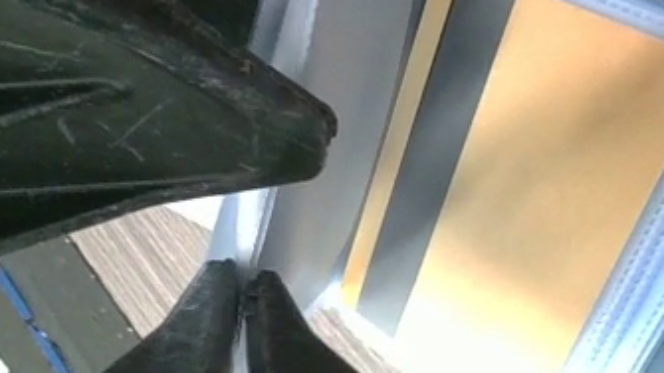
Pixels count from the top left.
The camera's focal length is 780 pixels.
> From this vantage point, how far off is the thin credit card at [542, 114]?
5.6 inches.
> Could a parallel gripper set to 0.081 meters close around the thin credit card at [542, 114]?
Yes.
